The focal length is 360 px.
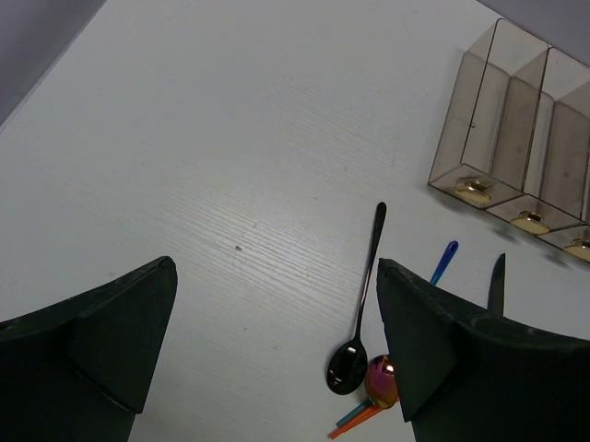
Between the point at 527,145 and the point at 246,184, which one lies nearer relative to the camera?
the point at 246,184

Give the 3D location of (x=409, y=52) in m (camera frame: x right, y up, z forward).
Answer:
(0.162, 0.230, 0.478)

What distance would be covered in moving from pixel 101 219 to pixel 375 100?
33.9 centimetres

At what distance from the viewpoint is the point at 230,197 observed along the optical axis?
1.236 feet

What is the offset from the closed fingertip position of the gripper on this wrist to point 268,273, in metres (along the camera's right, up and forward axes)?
(-0.014, -0.032, 0.218)

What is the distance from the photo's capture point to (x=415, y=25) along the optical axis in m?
0.492

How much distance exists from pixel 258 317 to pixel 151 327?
0.238 meters

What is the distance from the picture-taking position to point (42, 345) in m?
0.070

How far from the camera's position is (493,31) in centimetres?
43.6

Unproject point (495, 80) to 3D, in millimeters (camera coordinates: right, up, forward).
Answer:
(291, 202, 502)

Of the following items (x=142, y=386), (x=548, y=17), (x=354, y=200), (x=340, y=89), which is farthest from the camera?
(x=548, y=17)

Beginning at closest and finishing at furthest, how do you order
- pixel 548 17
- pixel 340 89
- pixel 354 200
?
pixel 354 200, pixel 340 89, pixel 548 17

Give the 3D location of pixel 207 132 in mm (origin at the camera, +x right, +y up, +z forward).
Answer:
(-86, 99, 388)

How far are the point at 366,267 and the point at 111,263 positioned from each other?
0.257 meters

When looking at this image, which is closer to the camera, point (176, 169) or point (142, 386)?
point (142, 386)

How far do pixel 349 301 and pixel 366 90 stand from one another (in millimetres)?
258

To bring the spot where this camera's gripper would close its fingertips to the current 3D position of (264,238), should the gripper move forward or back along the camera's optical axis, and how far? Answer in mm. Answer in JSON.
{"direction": "forward", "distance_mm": 226}

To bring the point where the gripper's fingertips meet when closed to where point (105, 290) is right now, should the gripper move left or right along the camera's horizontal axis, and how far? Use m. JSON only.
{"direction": "left", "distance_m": 0.047}

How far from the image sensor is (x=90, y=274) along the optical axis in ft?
1.084

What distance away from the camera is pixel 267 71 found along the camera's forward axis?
42.2cm

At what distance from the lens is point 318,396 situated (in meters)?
0.351

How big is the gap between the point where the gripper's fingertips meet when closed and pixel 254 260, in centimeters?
22.1

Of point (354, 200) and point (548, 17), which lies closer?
point (354, 200)

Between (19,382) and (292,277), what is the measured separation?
0.313 m

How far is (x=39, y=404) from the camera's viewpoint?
70 mm

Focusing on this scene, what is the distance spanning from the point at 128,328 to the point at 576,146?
0.627m

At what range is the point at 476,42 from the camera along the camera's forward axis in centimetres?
47.7
